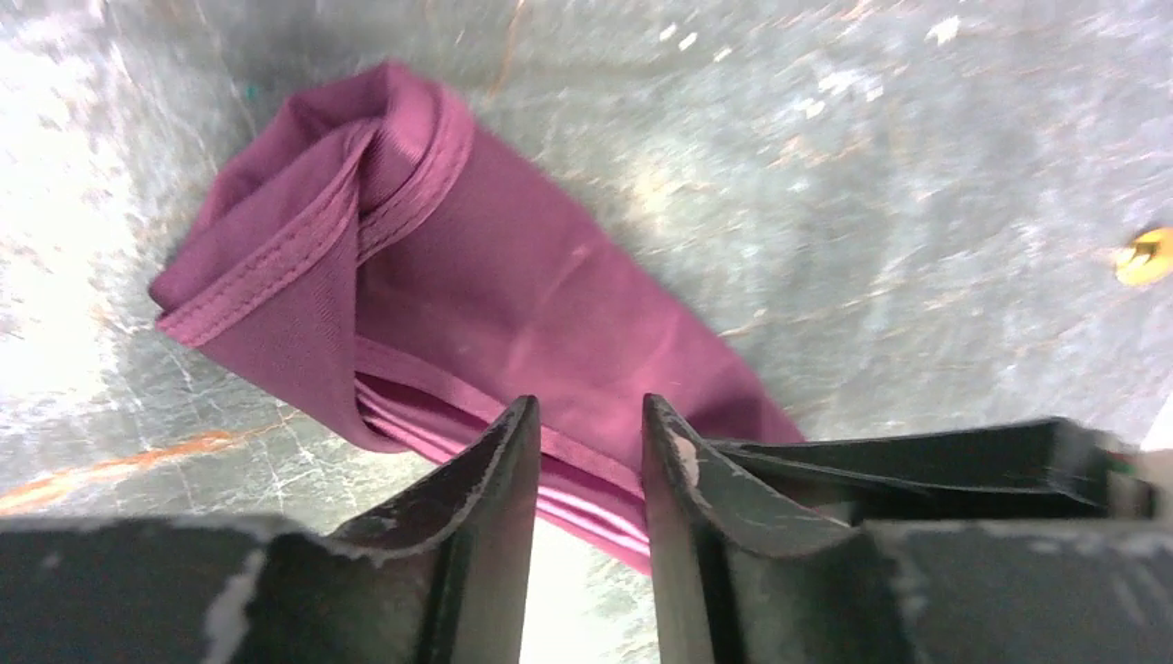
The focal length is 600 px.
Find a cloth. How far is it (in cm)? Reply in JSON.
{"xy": [397, 280], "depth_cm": 14.9}
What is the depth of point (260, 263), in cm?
11.0
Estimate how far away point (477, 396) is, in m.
0.176
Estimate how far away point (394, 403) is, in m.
0.158
